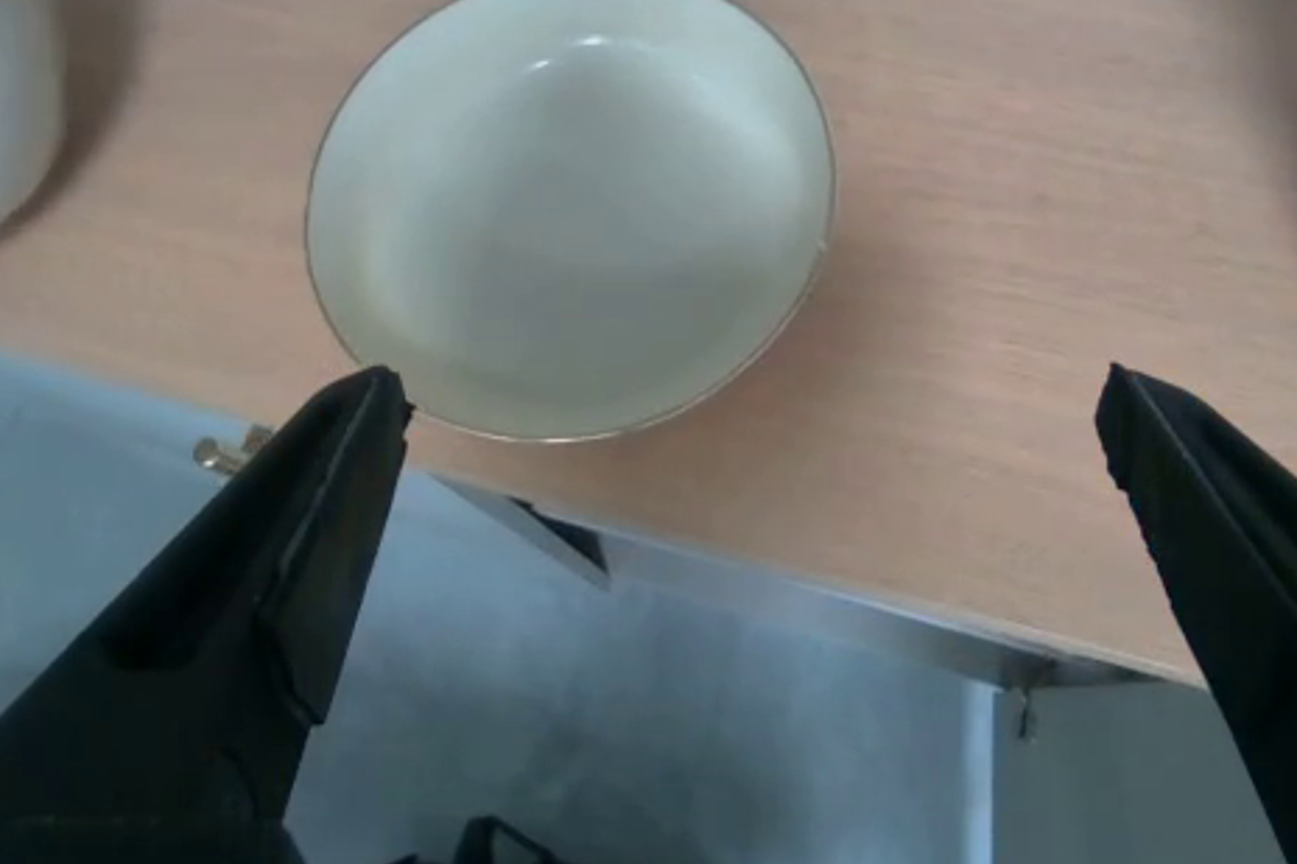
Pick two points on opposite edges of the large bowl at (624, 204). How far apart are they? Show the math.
Physical size: about 13.4 cm
Opposite edges: (311, 204), (831, 204)
Apparent size = 831 - 311 = 520 px
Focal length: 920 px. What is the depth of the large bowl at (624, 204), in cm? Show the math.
Depth = focal length * physical size / apparent size = 920 * 13.4 / 520 = 23.7 cm
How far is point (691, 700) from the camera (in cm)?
91.6
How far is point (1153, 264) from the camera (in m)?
0.239
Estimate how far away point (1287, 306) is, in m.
0.235
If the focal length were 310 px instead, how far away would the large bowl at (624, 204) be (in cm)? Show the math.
Depth = focal length * physical size / apparent size = 310 * 13.4 / 520 = 8.0 cm
